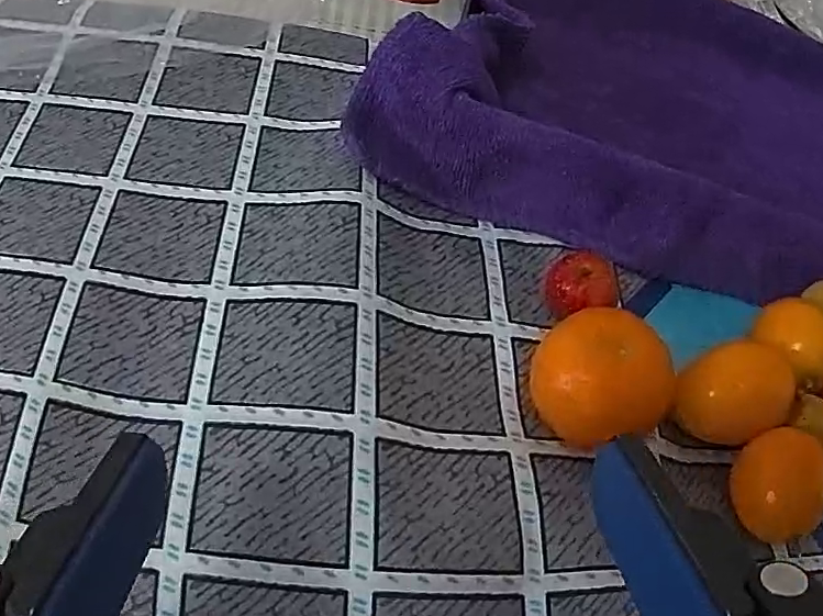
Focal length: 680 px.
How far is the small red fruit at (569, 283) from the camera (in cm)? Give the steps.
Real size ≈ 2.2 cm
Endpoints: (543, 289), (615, 274)
Apparent size = √((615 − 543)² + (289 − 274)²) = 74 px
Depth = focal length × real size ÷ apparent size = 680 × 2.2 ÷ 74 = 20.2 cm
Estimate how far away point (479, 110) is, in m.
0.205
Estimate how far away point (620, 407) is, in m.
0.162
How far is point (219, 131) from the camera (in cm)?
23.2
